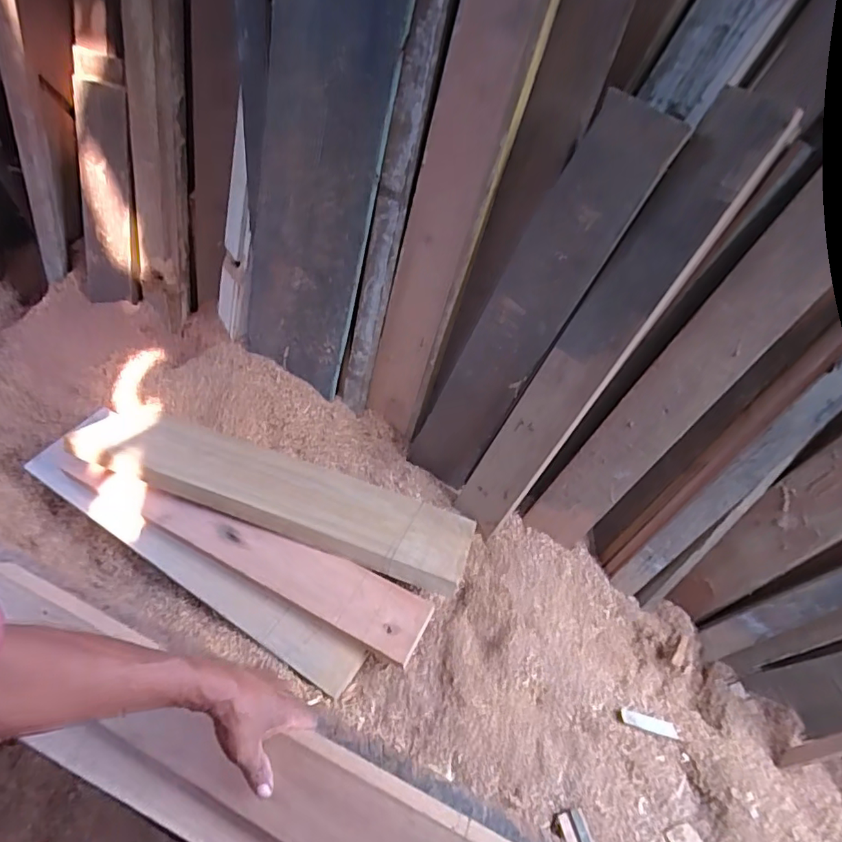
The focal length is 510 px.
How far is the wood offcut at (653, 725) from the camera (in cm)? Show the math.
Edges: (619, 715), (678, 733)
Real size ≈ 10.3 cm
Size in the image = sqrt((678 - 619)^2 + (733 - 715)^2) = 62 px
Depth = focal length * real size / size in the image = 510 * 10.3 / 62 = 84.7 cm
